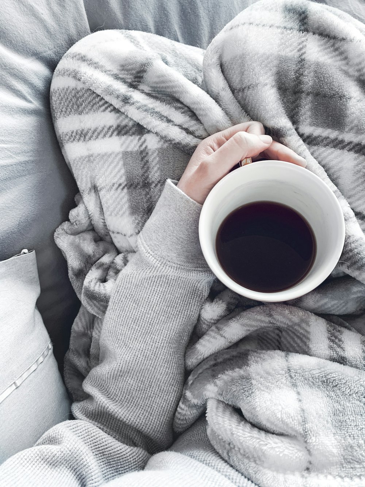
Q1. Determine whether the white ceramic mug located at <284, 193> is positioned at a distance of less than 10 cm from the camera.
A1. Nope

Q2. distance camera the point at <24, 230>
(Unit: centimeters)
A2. The camera is 37.4 cm from the point at <24, 230>.

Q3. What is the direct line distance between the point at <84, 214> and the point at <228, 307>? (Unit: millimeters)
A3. I get 154 mm.

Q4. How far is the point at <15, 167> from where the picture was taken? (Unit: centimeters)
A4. About 36.1 cm.

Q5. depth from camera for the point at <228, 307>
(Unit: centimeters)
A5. I'd estimate 37.8 cm.

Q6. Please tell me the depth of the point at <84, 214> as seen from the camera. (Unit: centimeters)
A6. 40.7 cm or so.

